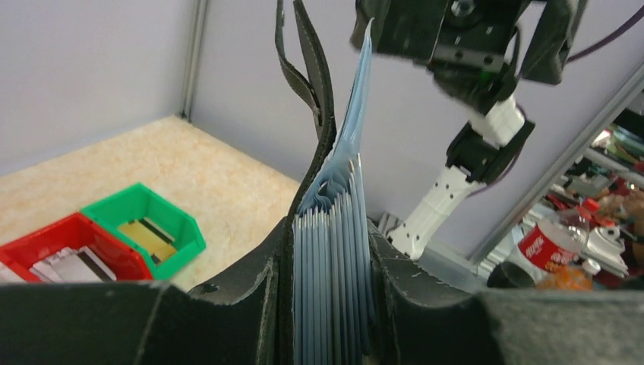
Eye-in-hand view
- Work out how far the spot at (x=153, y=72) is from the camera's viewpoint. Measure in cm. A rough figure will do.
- The camera is 89 cm from the spot at (x=153, y=72).
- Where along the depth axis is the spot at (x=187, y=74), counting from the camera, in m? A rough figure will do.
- Around 1.01 m.
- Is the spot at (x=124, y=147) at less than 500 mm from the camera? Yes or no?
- No
